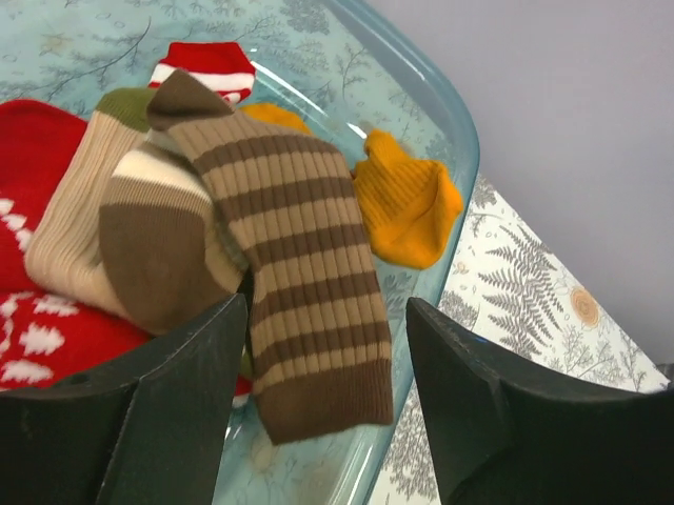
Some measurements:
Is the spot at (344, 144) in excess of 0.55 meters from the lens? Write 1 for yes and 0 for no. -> 0
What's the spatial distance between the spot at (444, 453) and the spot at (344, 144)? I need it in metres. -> Around 0.288 meters.
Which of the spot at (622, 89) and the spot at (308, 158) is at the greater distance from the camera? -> The spot at (622, 89) is farther.
